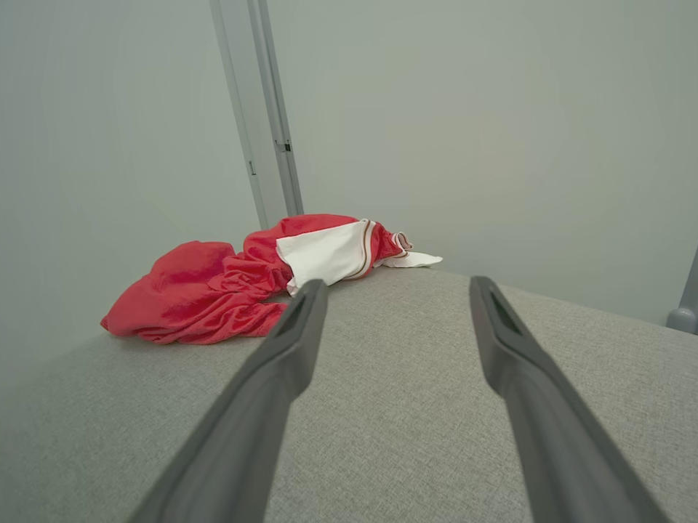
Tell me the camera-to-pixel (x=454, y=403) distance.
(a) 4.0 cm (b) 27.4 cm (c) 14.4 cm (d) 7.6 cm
b

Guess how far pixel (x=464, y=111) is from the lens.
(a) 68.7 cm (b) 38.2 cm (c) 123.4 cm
a

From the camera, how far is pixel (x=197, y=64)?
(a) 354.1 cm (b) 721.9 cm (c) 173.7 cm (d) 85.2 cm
d

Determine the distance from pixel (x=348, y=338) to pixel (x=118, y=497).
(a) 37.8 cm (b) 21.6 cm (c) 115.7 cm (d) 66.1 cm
b

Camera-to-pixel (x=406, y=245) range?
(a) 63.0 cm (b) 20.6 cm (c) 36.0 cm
a

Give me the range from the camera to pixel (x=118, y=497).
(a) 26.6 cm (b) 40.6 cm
a

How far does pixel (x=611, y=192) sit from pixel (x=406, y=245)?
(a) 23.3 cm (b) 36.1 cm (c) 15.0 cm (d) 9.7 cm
b

